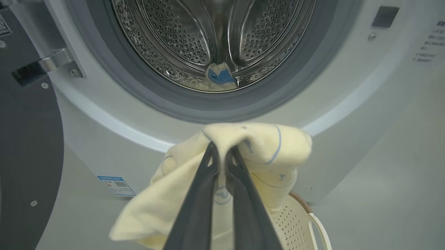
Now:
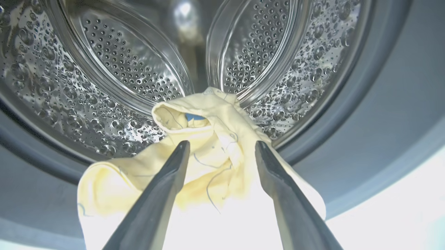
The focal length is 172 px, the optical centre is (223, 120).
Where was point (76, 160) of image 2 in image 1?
[142, 59]
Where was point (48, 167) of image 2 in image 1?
[130, 56]
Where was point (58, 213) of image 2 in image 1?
[137, 75]
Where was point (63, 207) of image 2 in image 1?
[138, 75]
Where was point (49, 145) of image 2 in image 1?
[130, 45]
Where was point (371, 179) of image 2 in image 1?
[307, 64]
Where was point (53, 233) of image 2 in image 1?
[136, 80]
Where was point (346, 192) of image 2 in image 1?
[294, 75]
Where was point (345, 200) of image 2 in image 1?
[294, 80]
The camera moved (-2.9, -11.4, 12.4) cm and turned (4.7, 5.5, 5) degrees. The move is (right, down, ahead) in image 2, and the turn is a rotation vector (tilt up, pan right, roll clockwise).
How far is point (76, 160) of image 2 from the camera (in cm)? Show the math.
In image 1: (142, 59)
Lens distortion: too large to triangulate
Estimated depth ≈ 17.9 cm
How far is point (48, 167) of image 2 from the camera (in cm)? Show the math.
In image 1: (130, 56)
Lens distortion: too large to triangulate
Estimated depth ≈ 15.2 cm
